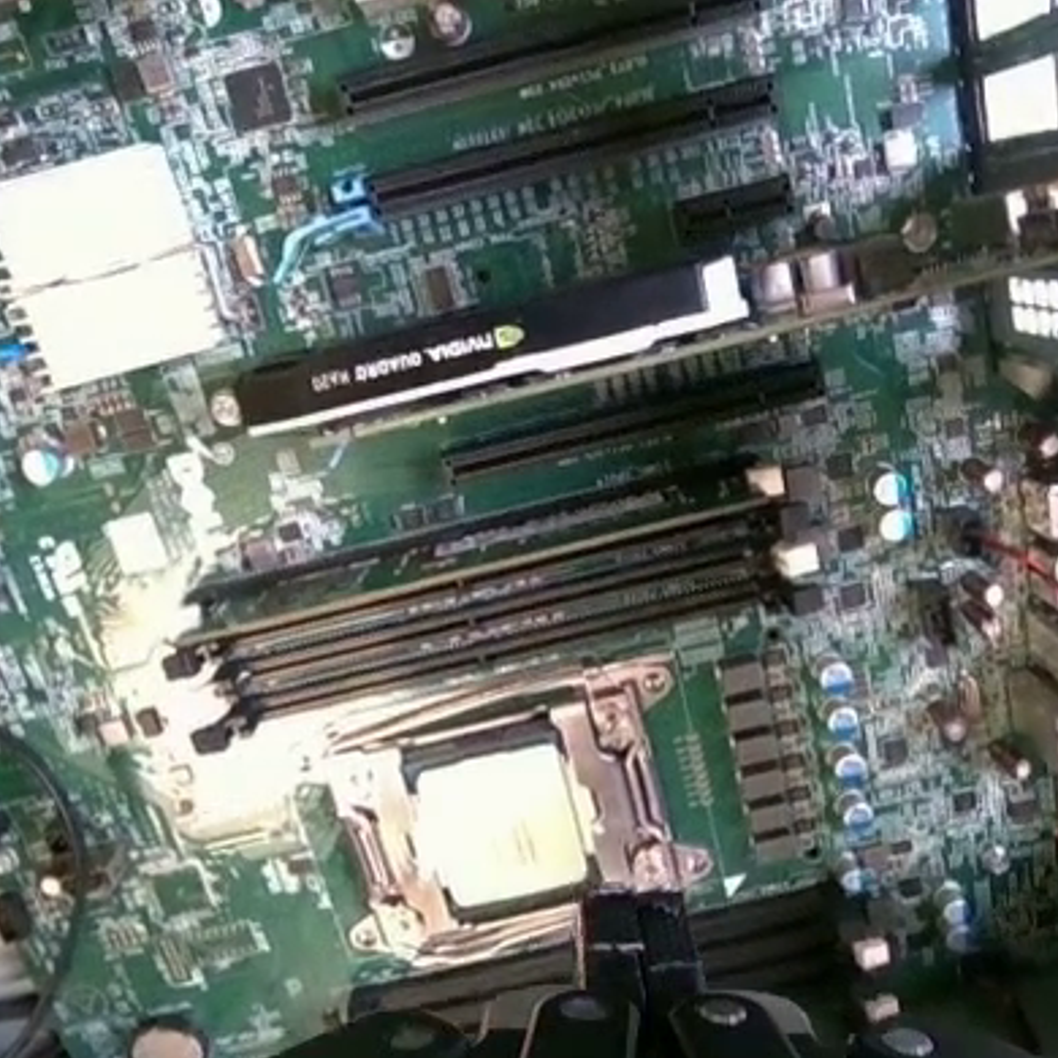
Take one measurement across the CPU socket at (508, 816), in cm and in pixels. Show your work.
Real size ≈ 8.3 cm
Edges: (354, 849), (659, 784)
Size in the image = √((659 − 354)² + (849 − 784)²) = 312 px
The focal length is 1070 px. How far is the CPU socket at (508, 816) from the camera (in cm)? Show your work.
Depth = focal length × real size / size in the image = 1070 × 8.3 / 312 = 28.5 cm
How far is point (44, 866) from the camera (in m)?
0.290
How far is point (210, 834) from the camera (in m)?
0.288
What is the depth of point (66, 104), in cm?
22.8
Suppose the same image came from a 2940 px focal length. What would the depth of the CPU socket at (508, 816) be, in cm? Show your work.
Depth = focal length × real size / size in the image = 2940 × 8.3 / 312 = 78.2 cm
